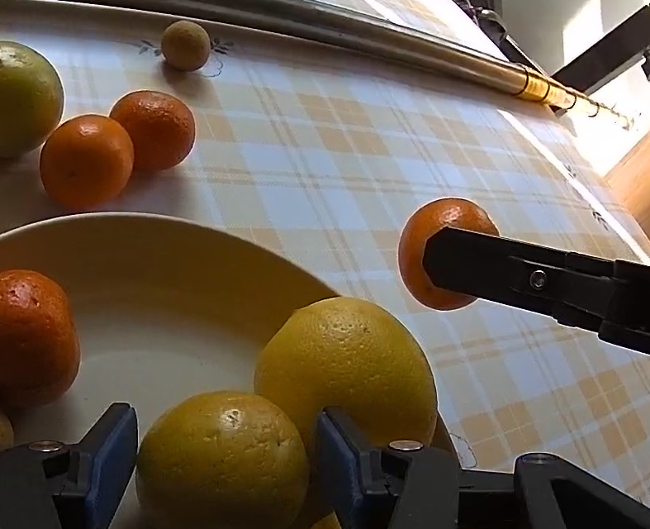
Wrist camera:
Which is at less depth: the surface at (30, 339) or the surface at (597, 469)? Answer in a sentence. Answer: The surface at (30, 339) is closest.
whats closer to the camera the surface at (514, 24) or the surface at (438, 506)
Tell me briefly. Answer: The surface at (438, 506), I think.
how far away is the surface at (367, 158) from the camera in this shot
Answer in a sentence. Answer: Its depth is about 35.0 centimetres.
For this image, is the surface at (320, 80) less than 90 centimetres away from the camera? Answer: Yes.
